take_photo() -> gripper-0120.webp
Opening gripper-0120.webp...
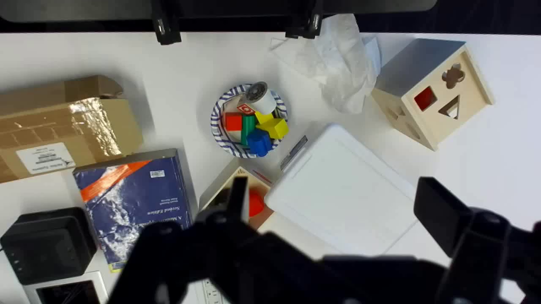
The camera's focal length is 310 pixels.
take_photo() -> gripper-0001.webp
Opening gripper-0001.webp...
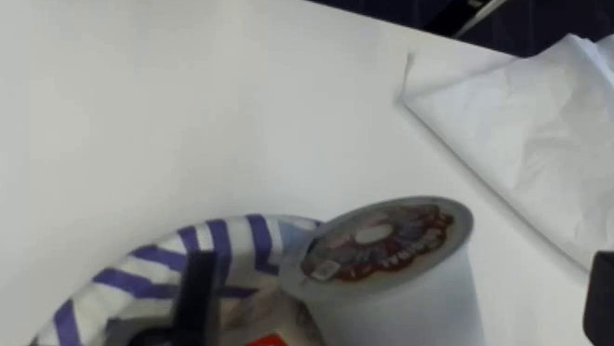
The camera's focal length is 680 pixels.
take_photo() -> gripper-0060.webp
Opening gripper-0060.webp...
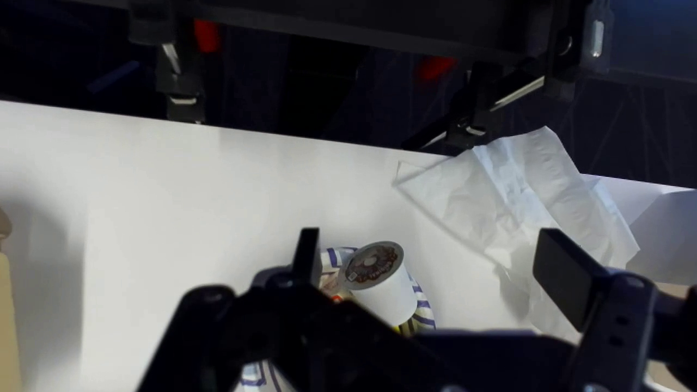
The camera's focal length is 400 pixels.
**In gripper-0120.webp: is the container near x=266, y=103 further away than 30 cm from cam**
Yes.

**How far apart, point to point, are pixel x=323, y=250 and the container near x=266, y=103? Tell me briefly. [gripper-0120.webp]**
Best guess: 45.5 cm.

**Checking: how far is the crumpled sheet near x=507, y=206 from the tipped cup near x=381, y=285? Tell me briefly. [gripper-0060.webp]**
Just about 14.9 cm.

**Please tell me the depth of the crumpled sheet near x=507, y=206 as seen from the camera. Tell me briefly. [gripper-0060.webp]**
About 35.5 cm.

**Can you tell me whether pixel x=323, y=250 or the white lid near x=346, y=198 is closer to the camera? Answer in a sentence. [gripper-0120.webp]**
The white lid near x=346, y=198 sits closer.

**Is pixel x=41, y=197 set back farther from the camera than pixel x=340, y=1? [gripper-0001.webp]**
No.

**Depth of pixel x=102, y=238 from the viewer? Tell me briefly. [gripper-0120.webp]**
Depth: 62.8 cm.

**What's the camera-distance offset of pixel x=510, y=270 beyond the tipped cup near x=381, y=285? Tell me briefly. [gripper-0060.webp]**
9.7 cm.

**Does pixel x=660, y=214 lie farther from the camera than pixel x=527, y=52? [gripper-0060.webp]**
Yes.

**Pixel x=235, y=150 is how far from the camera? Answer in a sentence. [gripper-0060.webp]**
Pixel x=235, y=150 sits about 32.6 cm away.

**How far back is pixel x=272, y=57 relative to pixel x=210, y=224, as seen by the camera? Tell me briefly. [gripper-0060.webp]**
74.1 cm.

